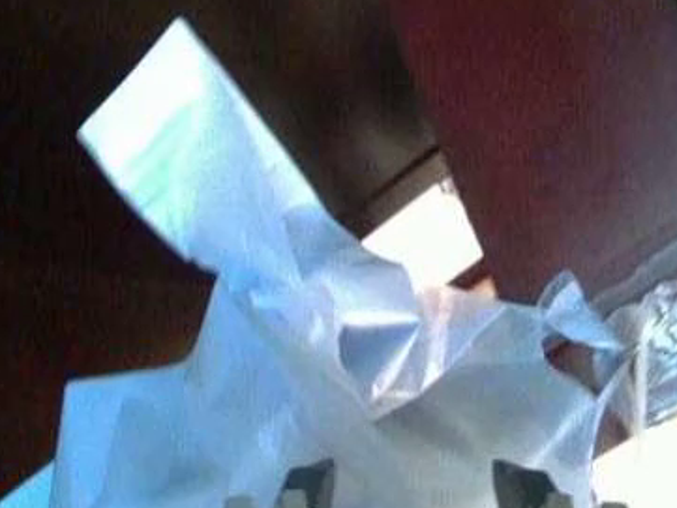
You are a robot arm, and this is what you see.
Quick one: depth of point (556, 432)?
24.2 centimeters

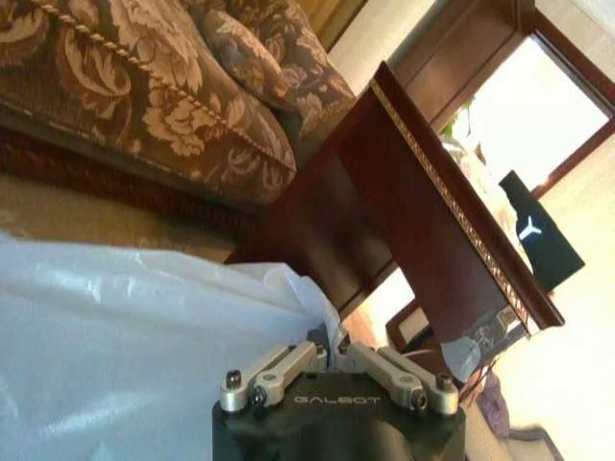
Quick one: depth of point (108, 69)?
63.9 centimeters

